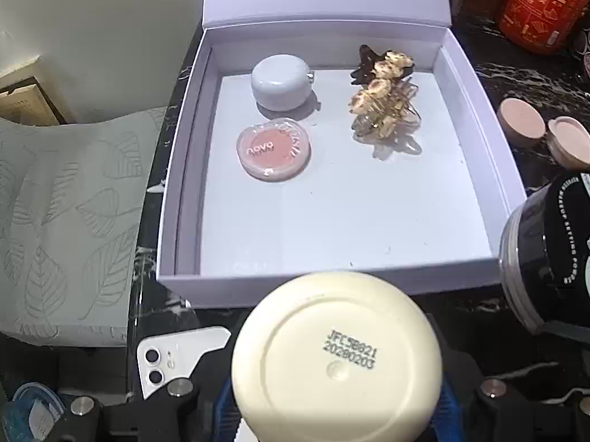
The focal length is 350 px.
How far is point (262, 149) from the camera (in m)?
0.25
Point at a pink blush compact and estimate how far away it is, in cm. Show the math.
Pixel: (274, 148)
Edge pixels: (239, 160), (310, 142)
Size in pixels = √((310 - 239)² + (160 - 142)²) = 73 px
Physical size ≈ 5.5 cm
Depth = focal length · physical size / size in pixels = 350 · 5.5 / 73 = 26.4 cm
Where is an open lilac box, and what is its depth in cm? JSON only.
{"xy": [349, 218], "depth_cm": 24.6}
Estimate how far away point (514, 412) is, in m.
0.07
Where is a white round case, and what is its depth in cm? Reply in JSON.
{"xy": [282, 83], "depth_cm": 24.6}
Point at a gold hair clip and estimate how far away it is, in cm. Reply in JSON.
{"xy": [383, 103], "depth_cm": 24.7}
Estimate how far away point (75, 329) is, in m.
0.44
